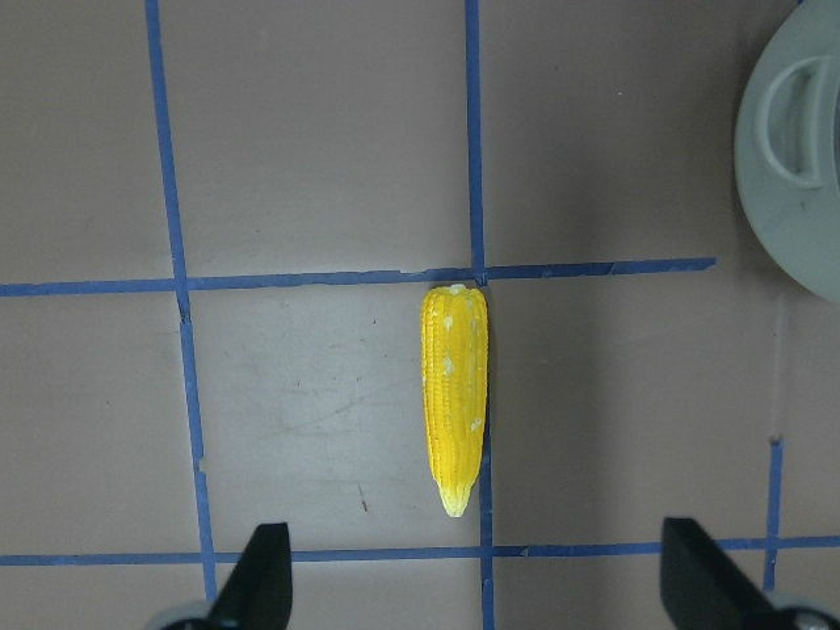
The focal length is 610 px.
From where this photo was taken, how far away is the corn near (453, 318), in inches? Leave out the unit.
17.0

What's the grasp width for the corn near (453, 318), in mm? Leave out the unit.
47

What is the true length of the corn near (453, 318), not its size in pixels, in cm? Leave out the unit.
17.8

